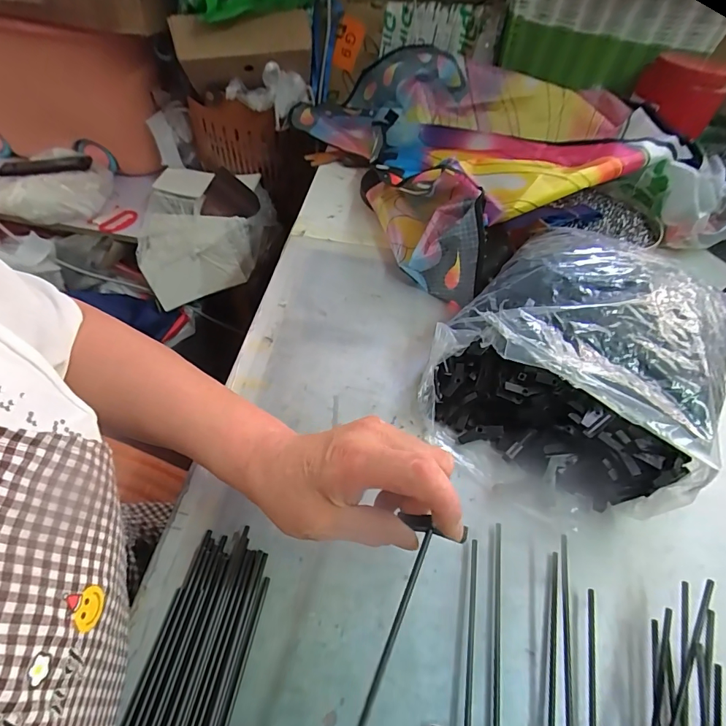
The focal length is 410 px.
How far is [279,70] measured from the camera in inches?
28.02

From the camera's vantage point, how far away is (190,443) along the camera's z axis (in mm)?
278

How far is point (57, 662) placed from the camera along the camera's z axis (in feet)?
0.549

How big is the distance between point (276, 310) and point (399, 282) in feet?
0.528

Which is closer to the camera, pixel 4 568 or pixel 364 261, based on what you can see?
pixel 4 568

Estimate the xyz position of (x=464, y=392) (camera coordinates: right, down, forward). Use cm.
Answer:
(9.6, 2.8, 39.2)

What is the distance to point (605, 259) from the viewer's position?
0.415m

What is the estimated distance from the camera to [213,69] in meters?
0.714

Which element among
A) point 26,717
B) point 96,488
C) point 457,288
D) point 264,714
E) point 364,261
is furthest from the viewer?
point 364,261

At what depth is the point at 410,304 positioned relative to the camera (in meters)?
0.503

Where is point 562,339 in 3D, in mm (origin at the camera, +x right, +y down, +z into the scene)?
(163, -19, 338)

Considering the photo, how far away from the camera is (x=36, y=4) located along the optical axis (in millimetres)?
662

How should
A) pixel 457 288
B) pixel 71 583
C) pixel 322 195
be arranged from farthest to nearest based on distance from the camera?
pixel 322 195 > pixel 457 288 > pixel 71 583

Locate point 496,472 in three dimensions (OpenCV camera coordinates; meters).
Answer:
(0.119, 0.097, 0.370)

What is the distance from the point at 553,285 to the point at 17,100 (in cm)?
109.9

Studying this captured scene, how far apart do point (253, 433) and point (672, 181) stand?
0.646m

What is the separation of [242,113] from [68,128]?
40.7cm

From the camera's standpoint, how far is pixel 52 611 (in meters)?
0.169

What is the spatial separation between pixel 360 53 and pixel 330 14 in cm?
8.3

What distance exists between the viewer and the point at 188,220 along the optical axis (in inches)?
33.30

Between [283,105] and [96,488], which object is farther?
[283,105]

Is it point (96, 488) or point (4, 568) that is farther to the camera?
point (96, 488)

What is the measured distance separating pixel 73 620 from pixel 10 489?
0.062 meters
